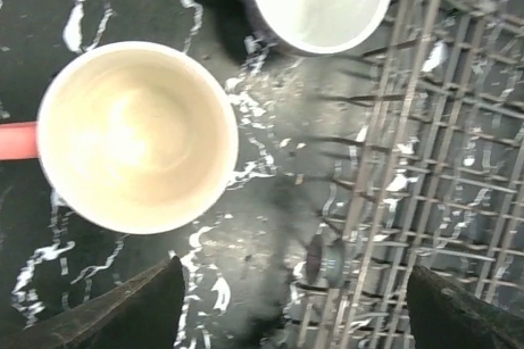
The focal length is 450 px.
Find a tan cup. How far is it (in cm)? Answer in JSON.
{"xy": [96, 139], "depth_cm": 21.2}
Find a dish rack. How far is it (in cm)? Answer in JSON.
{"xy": [513, 169], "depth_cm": 36.4}
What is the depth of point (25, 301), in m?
0.29
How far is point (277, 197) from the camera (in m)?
0.32
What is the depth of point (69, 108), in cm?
18.8
